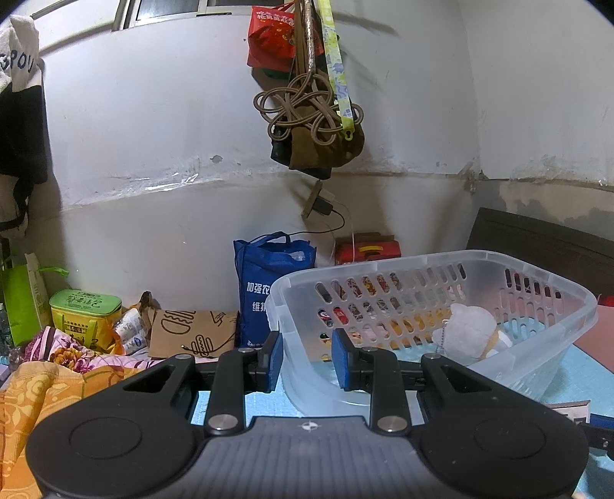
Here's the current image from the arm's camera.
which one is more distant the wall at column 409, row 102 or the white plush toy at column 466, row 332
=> wall
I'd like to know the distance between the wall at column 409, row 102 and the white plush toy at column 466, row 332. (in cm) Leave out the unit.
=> 108.6
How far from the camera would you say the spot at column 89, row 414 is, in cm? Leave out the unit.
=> 5.3
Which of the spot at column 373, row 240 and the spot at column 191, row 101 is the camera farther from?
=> spot at column 373, row 240
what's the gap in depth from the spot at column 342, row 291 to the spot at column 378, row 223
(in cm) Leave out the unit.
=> 83.0
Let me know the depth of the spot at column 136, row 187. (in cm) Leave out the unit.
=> 80.7
